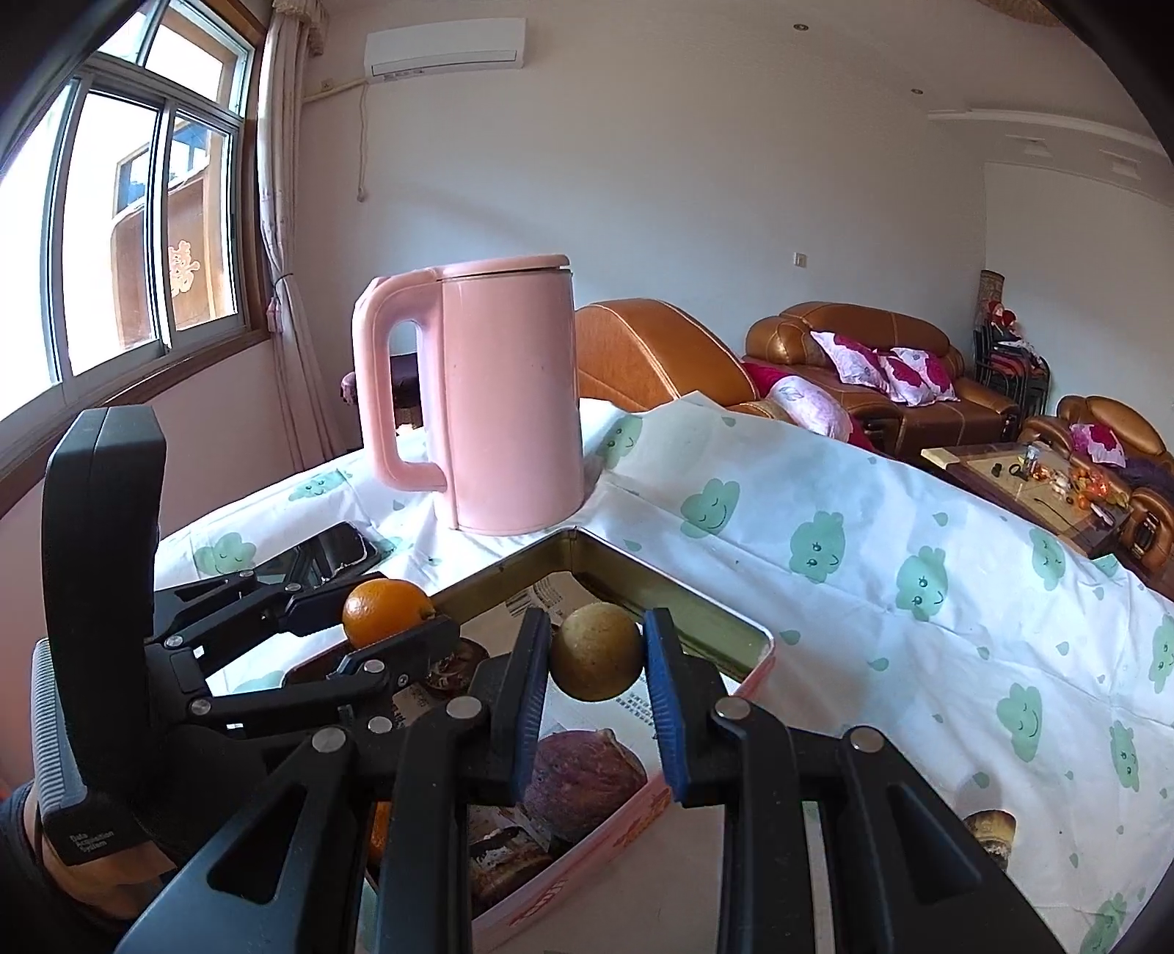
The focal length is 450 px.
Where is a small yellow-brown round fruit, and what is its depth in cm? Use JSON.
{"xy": [596, 647], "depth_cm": 10.6}
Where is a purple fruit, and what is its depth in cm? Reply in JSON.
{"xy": [585, 773], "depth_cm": 13.8}
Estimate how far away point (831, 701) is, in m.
0.21
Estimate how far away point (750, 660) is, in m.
0.21
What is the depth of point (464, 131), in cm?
160.1
